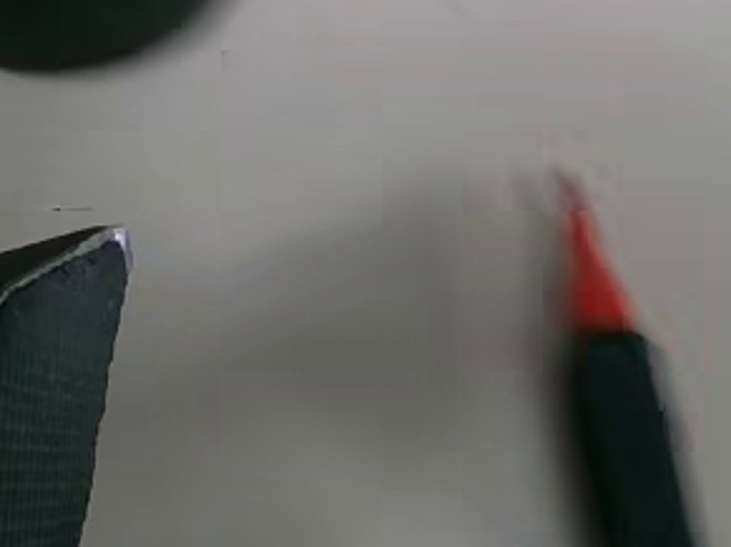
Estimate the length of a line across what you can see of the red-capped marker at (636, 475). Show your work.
Actual span ≈ 1.4 cm
Edges: (579, 489), (680, 465)
Span in pixels = sqrt((680 - 579)^2 + (489 - 465)^2) = 104 px
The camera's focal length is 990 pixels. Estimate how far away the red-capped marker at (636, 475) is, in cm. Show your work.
Distance = focal length * actual span / span in pixels = 990 * 1.4 / 104 = 13.3 cm
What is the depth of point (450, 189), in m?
0.161
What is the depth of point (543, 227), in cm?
16.0
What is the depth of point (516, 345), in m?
0.150
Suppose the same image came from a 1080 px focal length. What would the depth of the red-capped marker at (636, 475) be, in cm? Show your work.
Distance = focal length * actual span / span in pixels = 1080 * 1.4 / 104 = 14.5 cm
